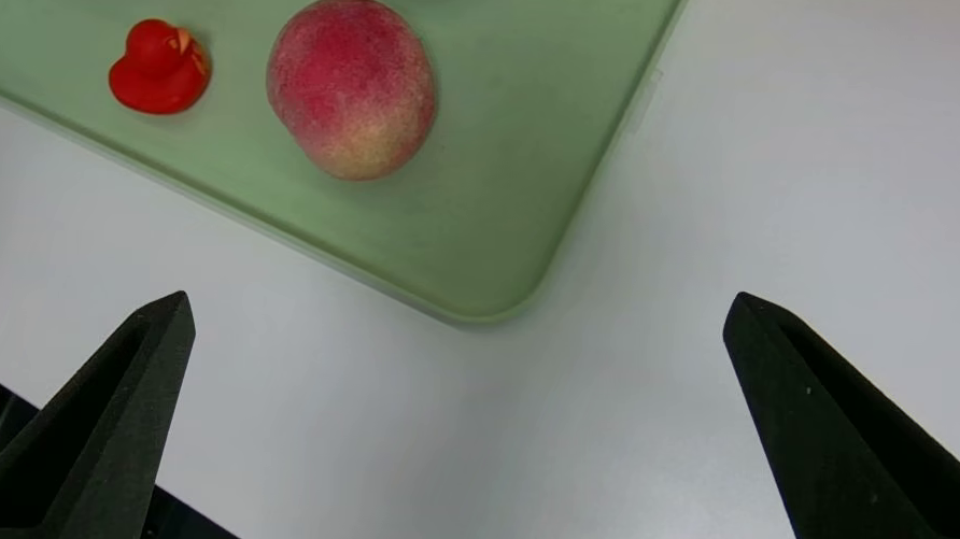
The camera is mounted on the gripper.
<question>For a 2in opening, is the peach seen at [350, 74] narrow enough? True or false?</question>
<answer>false</answer>
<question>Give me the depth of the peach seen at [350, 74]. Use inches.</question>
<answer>10.8in</answer>
